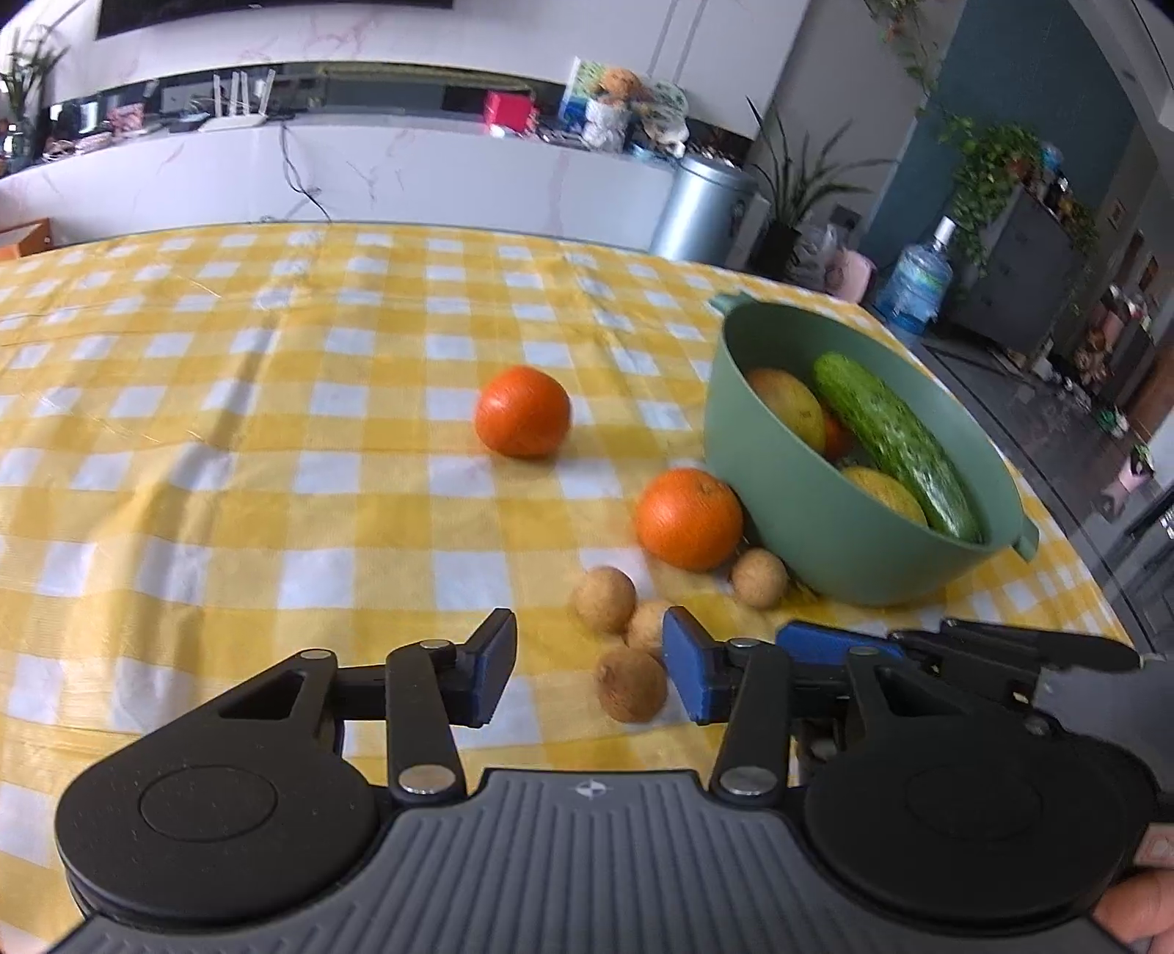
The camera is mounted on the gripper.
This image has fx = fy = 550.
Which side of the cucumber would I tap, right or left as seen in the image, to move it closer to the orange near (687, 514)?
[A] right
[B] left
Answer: A
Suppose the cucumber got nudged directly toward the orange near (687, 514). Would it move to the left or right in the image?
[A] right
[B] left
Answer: B
